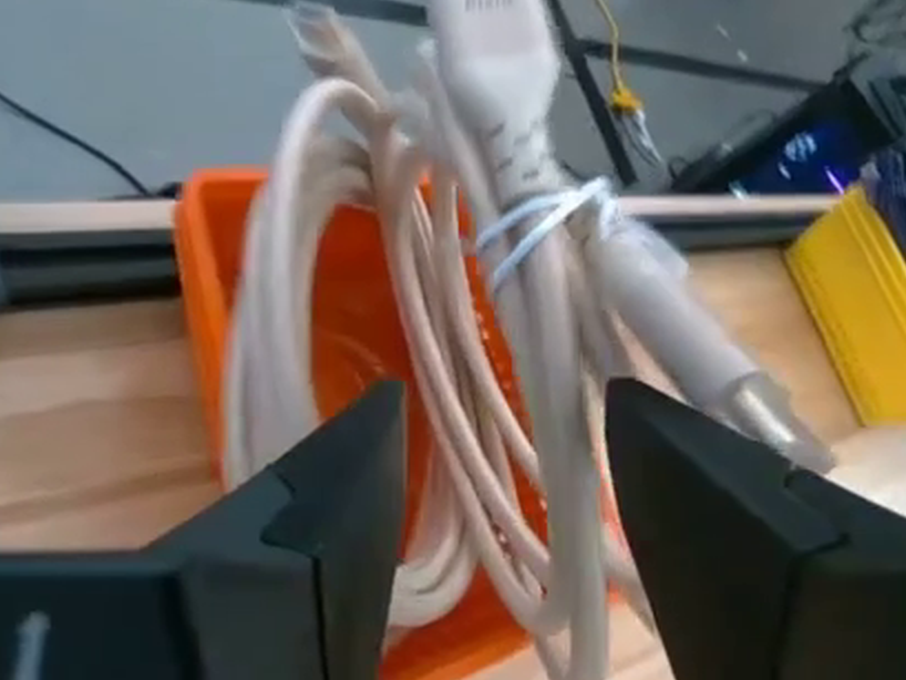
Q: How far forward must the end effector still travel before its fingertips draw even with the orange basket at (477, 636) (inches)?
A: Estimated 2.4 in.
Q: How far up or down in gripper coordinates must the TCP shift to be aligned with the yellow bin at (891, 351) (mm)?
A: You'd move 125 mm down.
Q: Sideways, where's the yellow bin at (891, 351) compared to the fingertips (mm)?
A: It comes to 257 mm to the right.
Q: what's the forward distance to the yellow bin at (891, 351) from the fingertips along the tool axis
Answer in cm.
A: Estimated 29.5 cm.
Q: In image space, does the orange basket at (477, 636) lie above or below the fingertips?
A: The orange basket at (477, 636) appears below the fingertips in the frame.
